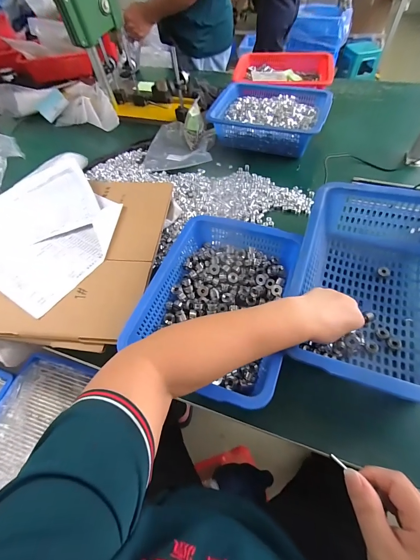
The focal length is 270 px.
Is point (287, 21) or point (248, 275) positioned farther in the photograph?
point (287, 21)

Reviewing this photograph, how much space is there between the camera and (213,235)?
554 millimetres

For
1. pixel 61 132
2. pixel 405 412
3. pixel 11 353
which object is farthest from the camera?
pixel 61 132

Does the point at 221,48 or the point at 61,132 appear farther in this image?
the point at 221,48

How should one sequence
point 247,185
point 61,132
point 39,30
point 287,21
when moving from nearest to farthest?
1. point 247,185
2. point 61,132
3. point 39,30
4. point 287,21

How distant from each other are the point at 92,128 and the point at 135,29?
1.301 feet

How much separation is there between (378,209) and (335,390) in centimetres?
34.0

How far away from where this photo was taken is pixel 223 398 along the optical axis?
352 mm

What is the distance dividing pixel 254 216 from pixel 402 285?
1.092 feet

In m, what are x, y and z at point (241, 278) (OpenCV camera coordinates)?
(0.058, -0.002, 0.508)

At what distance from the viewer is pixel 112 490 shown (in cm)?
18.4

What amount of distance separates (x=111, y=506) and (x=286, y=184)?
2.446 feet

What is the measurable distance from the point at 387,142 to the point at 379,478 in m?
0.879

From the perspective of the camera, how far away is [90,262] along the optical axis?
53.6 centimetres

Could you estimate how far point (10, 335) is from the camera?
17.63 inches

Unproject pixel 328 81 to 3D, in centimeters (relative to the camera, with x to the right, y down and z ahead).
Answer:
(37.0, -62.0, 85.6)

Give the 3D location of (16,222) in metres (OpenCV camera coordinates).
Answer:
(-0.443, -0.132, 0.626)

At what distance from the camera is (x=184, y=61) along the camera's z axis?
1139 mm

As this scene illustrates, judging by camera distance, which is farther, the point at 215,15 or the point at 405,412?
the point at 215,15

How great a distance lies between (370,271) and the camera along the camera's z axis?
21.31 inches

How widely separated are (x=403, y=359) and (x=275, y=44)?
1944 mm

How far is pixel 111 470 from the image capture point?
0.189 metres

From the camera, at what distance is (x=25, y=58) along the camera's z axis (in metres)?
1.074
